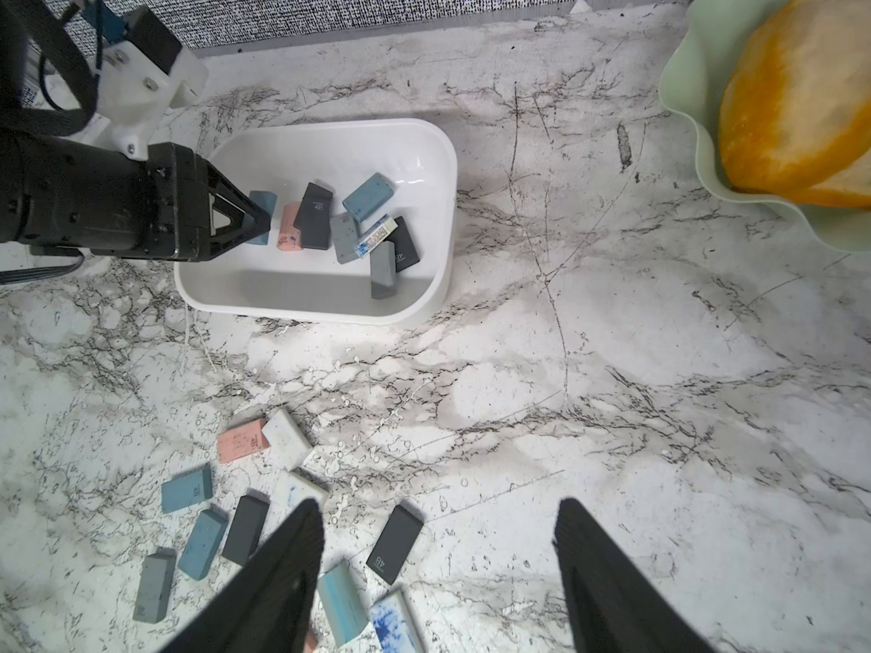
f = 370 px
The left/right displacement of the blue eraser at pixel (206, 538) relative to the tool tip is 202 mm to the left.
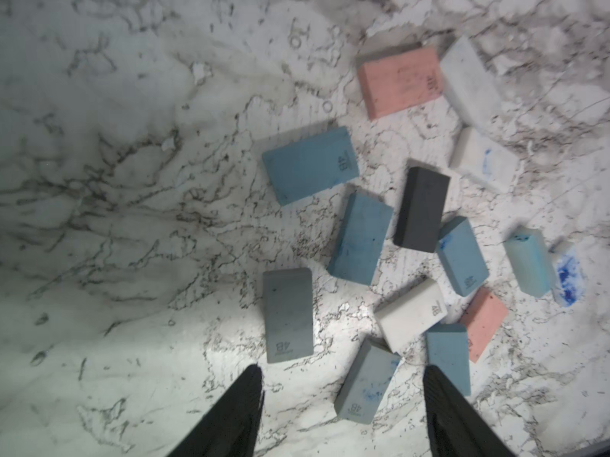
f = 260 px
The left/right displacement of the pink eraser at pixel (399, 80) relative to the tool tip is 32 mm to the right.
